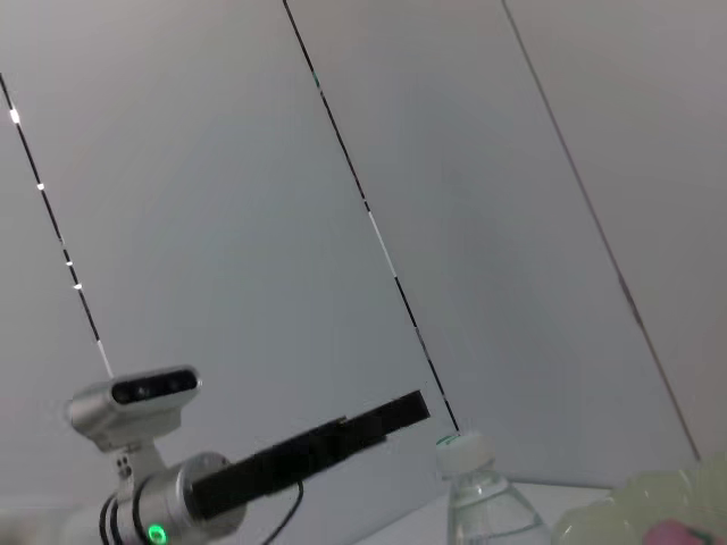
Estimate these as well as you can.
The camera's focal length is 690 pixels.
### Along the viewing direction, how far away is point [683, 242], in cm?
57.4 centimetres or so.

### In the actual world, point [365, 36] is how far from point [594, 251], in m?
Close to 0.424 metres.

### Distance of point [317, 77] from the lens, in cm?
Around 102.9 centimetres.

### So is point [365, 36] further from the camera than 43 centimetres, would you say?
yes

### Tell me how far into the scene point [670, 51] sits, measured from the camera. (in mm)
Close to 527 millimetres.

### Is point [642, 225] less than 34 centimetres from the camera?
no

